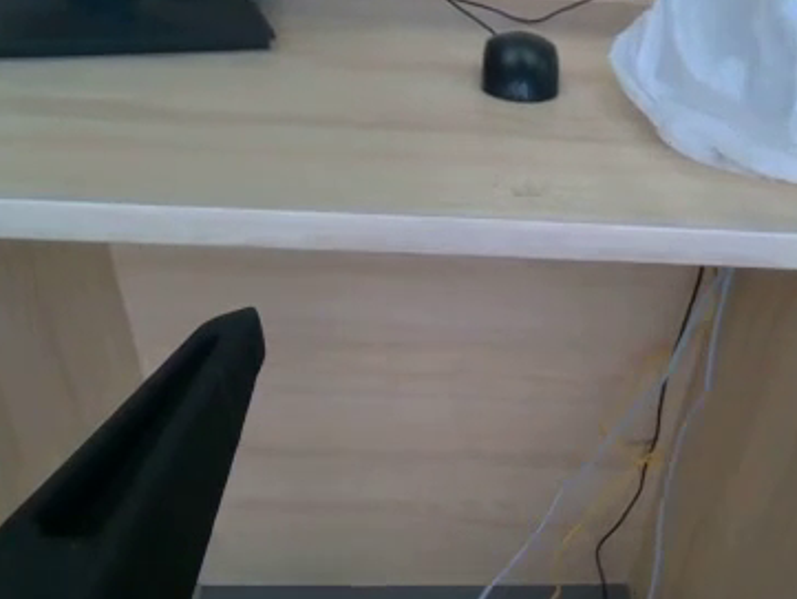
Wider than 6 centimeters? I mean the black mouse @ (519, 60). no
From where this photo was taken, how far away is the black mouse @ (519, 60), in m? 0.454
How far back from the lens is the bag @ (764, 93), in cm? 34.9
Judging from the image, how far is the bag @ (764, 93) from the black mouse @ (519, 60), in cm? 16.8
